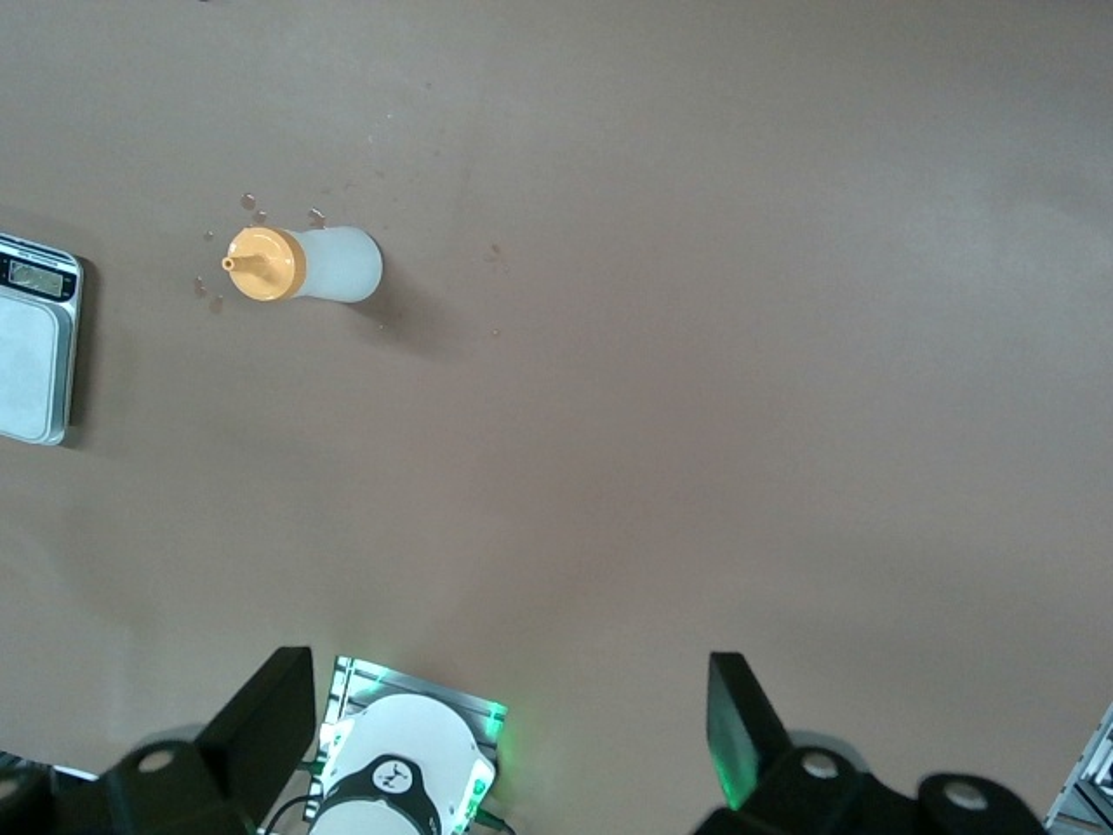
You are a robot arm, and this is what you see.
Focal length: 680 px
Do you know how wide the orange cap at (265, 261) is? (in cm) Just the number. 5.6
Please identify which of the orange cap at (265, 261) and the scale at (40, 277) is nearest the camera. orange cap
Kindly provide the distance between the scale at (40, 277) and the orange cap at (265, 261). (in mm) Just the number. 343
